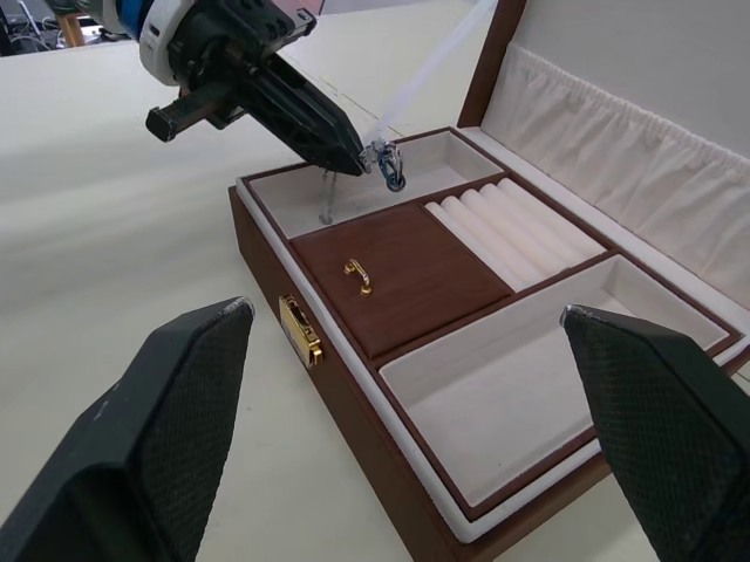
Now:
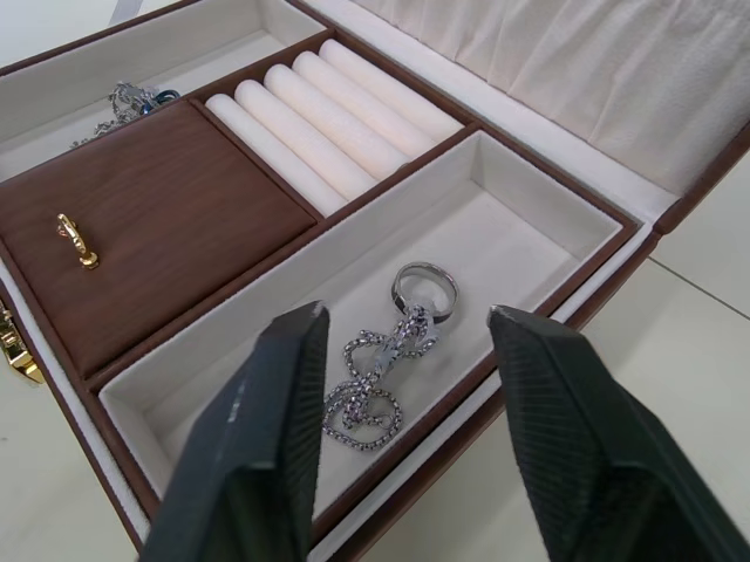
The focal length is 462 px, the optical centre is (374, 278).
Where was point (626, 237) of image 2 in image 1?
[733, 340]
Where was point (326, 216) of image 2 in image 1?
[516, 291]
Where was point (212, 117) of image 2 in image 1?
[432, 216]
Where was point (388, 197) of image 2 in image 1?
[557, 287]
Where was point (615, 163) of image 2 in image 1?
[720, 292]
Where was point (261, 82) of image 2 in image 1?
[459, 198]
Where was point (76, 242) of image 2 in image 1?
[365, 277]
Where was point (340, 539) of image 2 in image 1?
[549, 482]
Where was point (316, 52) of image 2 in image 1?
[496, 185]
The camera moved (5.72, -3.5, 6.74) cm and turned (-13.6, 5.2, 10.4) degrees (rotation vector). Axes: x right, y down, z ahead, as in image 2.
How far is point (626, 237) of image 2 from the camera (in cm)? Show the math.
Same point in image 1: (733, 340)
Lens distortion: small
With the camera's turn undone = (733, 340) rotated by (13.6, -5.2, -10.4) degrees = (669, 171)
Disparity in y = 171 − 237 = -66 px
Pixels from centre = 171 − 278 = -107 px
Depth = (focal length × move down − pixels from centre × move ahead) / disparity = (462 × (-3.5) − (-107) × 6.74) / (-66) = (-1617 − (-721.18)) / (-66) = -895.82 / (-66) = 13.6 cm
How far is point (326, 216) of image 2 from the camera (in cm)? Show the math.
Same point in image 1: (516, 291)
Lens distortion: small
With the camera's turn undone = (516, 291) rotated by (13.6, -5.2, -10.4) degrees = (465, 159)
Disparity in x = 465 − 326 = 139 px
Pixels from centre = 465 − 374 = 91 px
Depth = (focal length × move right − pixels from centre × move ahead) / disparity = (462 × 5.72 − 91 × 6.74) / 139 = (2642.64 − 613.34) / 139 = 2029.3 / 139 = 14.6 cm
